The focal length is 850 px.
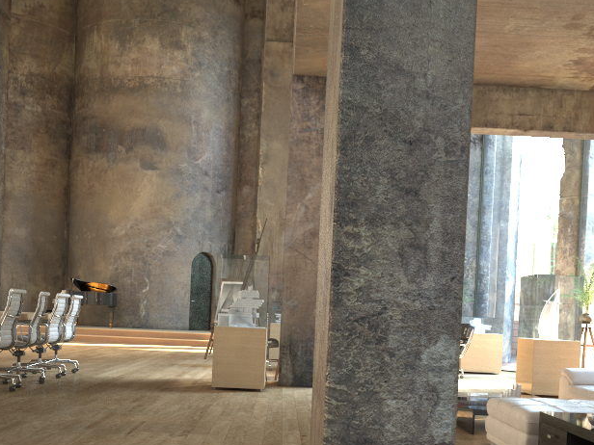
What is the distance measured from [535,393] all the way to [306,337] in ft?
9.71

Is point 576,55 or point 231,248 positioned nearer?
point 576,55

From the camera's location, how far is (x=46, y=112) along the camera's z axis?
82.8 ft

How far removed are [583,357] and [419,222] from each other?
904 centimetres

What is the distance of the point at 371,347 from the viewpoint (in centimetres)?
281

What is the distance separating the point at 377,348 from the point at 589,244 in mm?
24323

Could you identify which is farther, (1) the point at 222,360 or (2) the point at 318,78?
(2) the point at 318,78

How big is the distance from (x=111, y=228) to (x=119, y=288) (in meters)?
1.71

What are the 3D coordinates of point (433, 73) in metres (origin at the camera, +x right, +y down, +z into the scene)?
(0.45, -0.49, 2.91)

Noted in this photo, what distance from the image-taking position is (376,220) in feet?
9.36

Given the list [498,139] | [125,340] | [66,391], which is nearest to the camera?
[66,391]

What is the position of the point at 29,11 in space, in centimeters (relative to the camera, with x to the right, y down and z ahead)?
(-759, -593, 2511)

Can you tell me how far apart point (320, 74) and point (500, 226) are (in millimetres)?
18629

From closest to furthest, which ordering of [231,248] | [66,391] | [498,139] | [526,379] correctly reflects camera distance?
[66,391], [526,379], [231,248], [498,139]

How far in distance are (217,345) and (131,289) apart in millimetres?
14806

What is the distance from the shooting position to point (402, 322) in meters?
2.82

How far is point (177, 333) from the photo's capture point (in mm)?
21538

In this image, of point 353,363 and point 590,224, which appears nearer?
point 353,363

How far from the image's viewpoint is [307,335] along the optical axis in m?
10.4

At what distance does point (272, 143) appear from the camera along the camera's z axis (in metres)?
17.8

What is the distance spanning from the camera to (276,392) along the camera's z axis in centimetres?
946

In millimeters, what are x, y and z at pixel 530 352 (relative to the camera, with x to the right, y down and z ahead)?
(2956, 1632, 10568)

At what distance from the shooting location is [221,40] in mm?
25491
